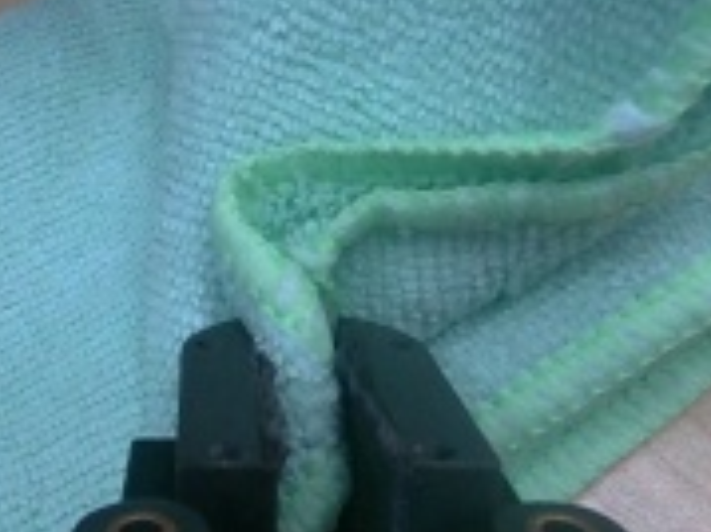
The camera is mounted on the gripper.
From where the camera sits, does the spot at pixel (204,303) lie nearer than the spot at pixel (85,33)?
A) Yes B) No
A
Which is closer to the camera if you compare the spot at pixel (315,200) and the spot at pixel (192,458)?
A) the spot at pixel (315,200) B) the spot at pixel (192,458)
B
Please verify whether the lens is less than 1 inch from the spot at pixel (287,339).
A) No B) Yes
A
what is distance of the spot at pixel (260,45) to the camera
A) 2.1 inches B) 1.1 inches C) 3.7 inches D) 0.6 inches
C
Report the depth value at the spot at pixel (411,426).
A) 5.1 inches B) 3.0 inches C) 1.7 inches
B
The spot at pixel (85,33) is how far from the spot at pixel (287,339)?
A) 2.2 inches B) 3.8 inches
B
